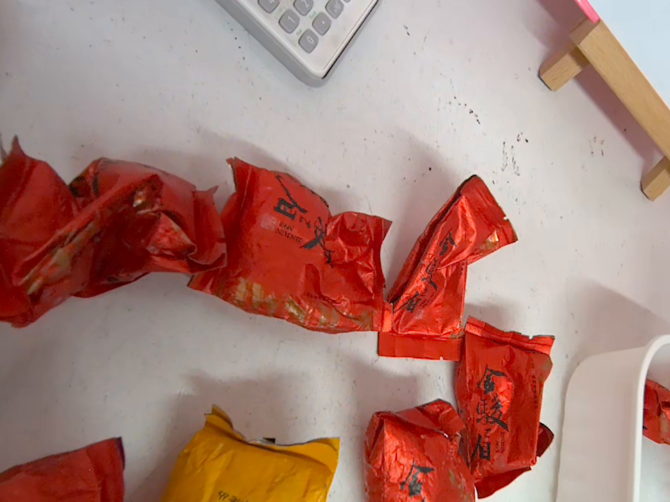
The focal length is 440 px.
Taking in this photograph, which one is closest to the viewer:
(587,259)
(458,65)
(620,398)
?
(620,398)

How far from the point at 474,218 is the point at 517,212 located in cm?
9.3

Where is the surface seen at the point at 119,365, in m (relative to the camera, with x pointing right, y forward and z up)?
(-0.080, 0.187, -0.043)

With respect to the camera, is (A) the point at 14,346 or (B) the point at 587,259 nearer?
(A) the point at 14,346

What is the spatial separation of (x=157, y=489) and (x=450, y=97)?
262 mm

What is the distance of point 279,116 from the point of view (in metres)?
0.24

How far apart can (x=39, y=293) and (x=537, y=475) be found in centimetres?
27.7

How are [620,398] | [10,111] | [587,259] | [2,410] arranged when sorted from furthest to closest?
1. [587,259]
2. [620,398]
3. [10,111]
4. [2,410]

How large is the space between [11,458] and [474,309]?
0.22m

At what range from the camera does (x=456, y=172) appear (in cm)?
28.6

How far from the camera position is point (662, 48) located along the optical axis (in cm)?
31.0

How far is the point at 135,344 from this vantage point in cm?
19.1

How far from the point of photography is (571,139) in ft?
1.16

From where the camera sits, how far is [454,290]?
0.24 metres

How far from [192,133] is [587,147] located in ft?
1.04

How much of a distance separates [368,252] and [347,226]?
0.049 ft

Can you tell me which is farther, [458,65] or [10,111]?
[458,65]

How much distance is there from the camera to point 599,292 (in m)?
0.33

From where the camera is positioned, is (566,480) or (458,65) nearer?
(566,480)

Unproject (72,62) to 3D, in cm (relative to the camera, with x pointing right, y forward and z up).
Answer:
(-9.9, 20.7, 6.8)

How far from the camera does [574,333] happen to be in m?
0.31

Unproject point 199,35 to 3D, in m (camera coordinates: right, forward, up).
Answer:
(-0.059, 0.232, 0.092)

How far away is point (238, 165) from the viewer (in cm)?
19.3
